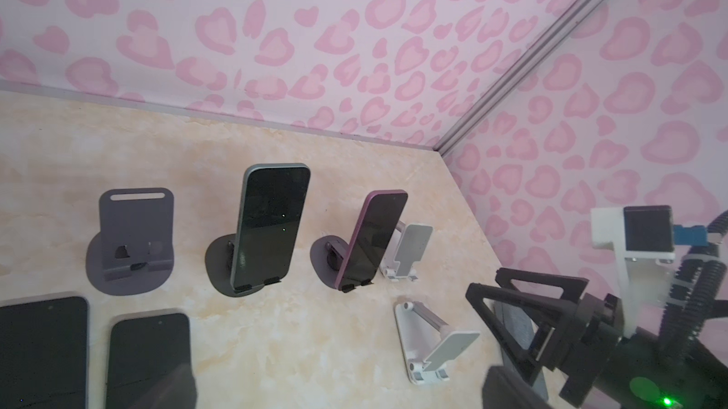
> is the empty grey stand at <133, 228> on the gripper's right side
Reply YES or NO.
NO.
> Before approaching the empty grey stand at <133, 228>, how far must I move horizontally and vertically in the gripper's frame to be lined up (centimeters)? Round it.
19 to the left; 6 down
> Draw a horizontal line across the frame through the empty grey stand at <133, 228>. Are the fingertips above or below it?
Below.
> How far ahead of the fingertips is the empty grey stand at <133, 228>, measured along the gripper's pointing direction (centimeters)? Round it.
19
